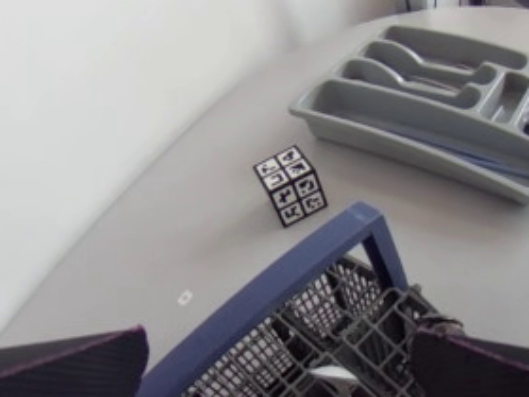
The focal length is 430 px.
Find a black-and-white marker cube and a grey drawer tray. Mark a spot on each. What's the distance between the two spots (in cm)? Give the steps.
Black-and-white marker cube: pixel (288, 176), depth ≈ 47.9 cm
Grey drawer tray: pixel (422, 86), depth ≈ 58.2 cm
Offset in the image plane ≈ 25.2 cm
Depth offset = 58.2 - 47.9 = 10.3 cm
Distance = sqrt(offset in the image plane^2 + depth offset^2) = sqrt(25.2^2 + 10.3^2) = 27.2 cm
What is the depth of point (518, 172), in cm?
44.4
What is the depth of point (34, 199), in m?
0.58
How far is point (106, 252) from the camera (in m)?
0.60
